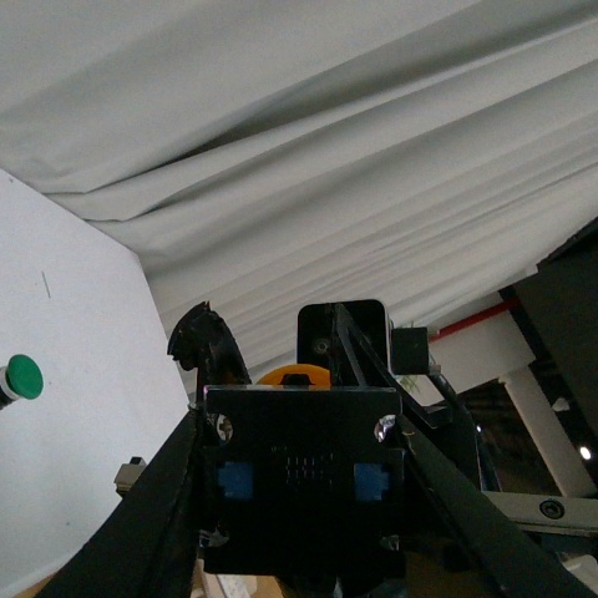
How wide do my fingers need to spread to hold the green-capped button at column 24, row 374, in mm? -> Around 36 mm across.
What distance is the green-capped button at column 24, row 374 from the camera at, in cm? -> Approximately 39.2 cm.
